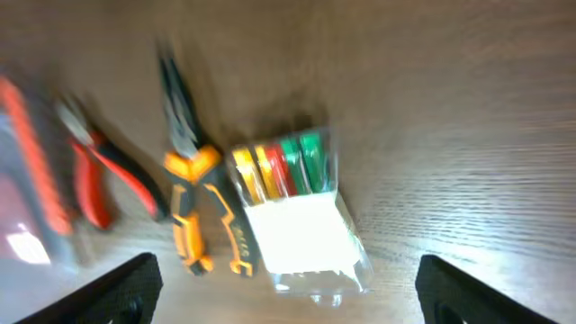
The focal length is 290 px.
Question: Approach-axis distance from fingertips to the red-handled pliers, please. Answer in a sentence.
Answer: To be level with the red-handled pliers, the gripper must still advance 12.6 cm.

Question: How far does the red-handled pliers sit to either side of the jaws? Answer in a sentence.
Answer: The horizontal offset in the image from the tool tip to the red-handled pliers is 14.3 cm left.

